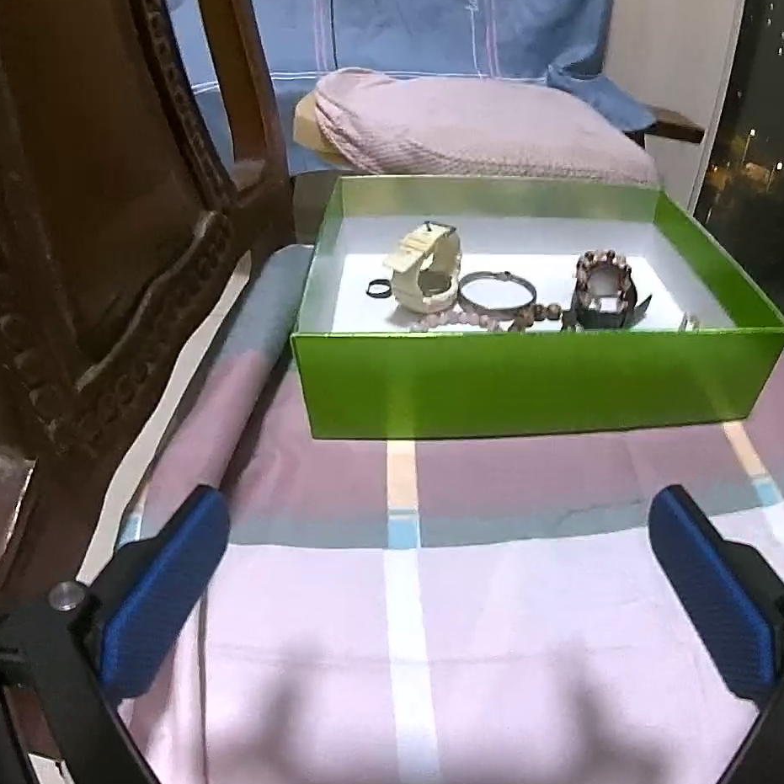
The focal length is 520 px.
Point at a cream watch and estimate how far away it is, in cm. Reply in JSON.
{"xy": [429, 248], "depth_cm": 33.4}
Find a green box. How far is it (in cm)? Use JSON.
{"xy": [405, 386], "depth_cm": 25.2}
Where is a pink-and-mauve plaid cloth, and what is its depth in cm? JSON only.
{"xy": [443, 652], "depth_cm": 18.6}
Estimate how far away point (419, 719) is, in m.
0.162
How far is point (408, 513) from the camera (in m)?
0.242
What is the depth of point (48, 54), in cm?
13.0
